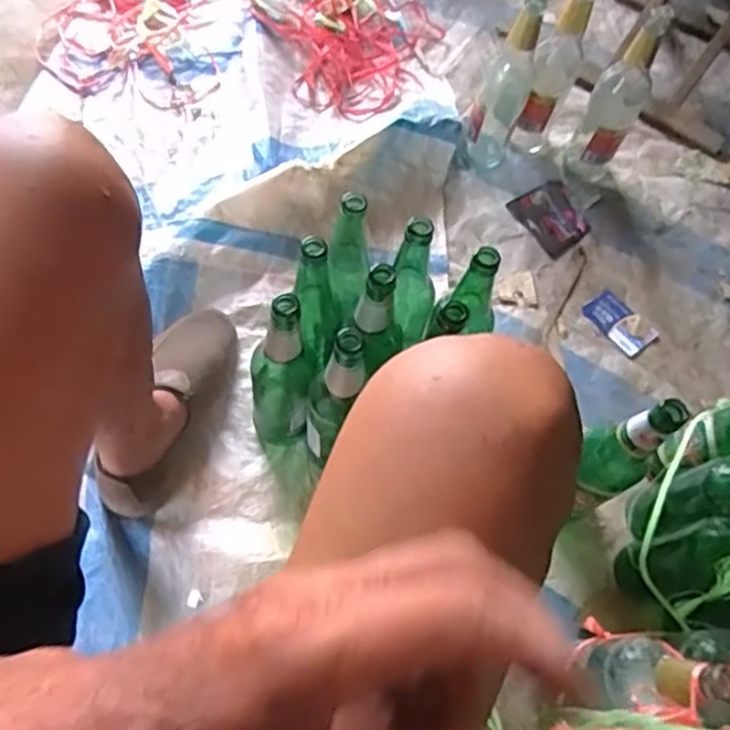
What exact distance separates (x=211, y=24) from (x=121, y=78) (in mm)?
183

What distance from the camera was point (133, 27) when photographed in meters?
1.223

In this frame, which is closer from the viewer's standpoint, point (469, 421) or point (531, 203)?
point (469, 421)

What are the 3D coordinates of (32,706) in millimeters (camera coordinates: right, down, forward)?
(-93, 96, 193)

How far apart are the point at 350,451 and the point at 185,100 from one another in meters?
1.002

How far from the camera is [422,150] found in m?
1.052

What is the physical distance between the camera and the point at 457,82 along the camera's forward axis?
4.011 ft

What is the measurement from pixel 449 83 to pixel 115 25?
596mm

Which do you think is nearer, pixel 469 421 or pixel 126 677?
pixel 126 677

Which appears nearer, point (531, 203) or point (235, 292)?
point (235, 292)

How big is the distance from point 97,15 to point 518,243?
84.8 cm

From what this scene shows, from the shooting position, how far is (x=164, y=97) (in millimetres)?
1158

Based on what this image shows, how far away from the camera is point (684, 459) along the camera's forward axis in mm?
808

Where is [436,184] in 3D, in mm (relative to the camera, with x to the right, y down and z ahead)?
(106, -273, 1083)

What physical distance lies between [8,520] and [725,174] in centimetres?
116.7

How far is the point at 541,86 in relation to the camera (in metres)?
1.052

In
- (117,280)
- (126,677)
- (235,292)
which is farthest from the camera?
(235,292)

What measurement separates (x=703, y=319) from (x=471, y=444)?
856mm

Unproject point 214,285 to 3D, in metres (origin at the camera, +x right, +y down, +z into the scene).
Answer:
(-0.207, -0.109, 0.961)

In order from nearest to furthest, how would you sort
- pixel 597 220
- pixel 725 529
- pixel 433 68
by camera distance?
pixel 725 529 → pixel 597 220 → pixel 433 68

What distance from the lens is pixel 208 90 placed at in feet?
3.844

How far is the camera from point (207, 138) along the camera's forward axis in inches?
43.54

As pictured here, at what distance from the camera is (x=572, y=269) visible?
104.7cm
